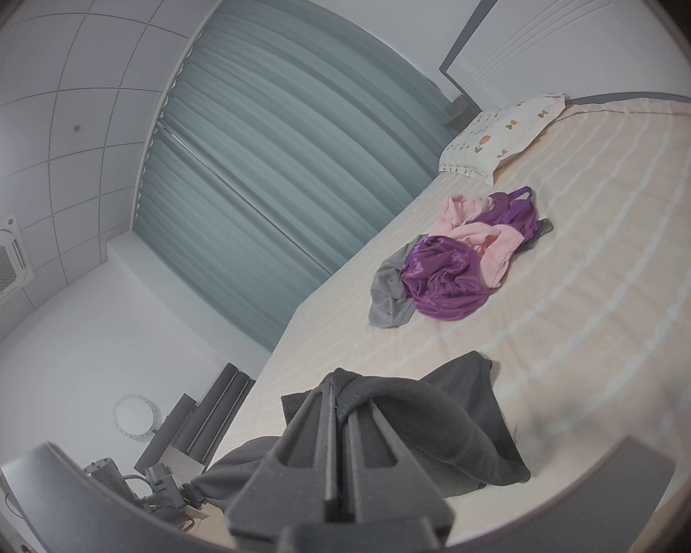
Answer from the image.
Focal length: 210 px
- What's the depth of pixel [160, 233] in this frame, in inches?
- Pixel [160, 233] lies at roughly 82.2 in from the camera.
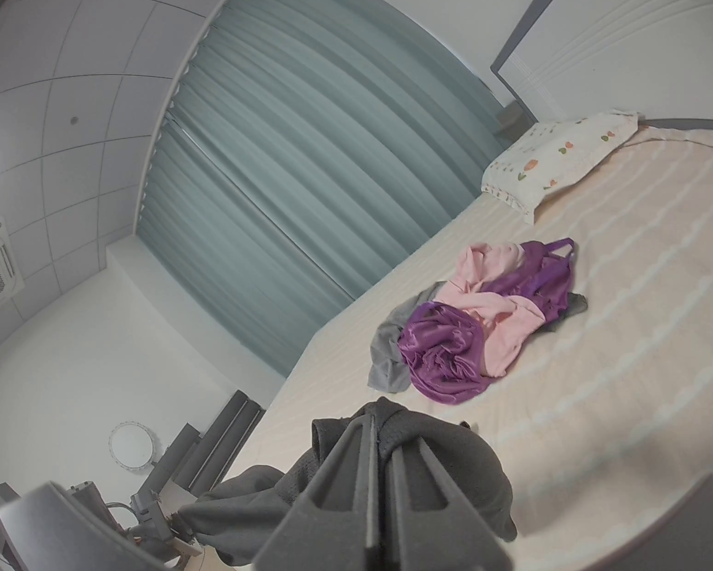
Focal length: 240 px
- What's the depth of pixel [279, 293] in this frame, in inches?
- Pixel [279, 293] lies at roughly 85.9 in from the camera.
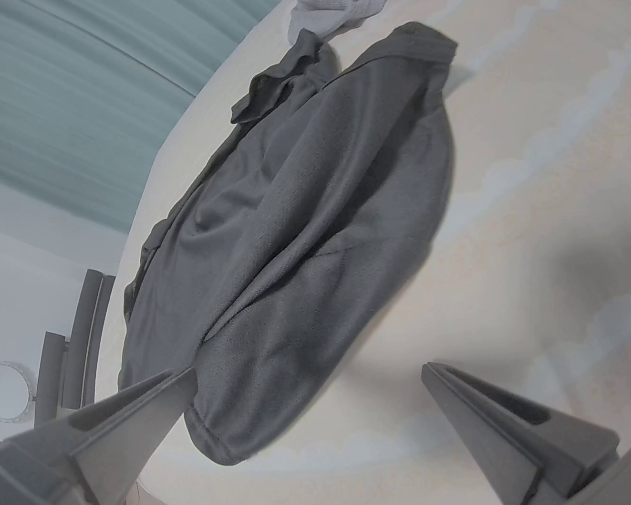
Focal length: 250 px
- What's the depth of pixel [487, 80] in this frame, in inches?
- Pixel [487, 80] lies at roughly 4.3 in from the camera.
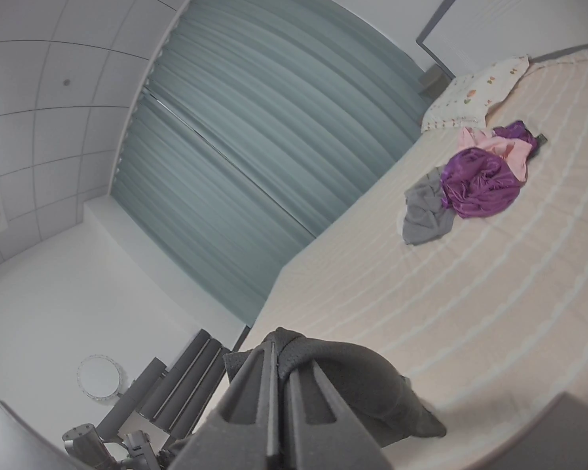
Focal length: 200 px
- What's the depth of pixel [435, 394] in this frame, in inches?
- Pixel [435, 394] lies at roughly 8.7 in from the camera.
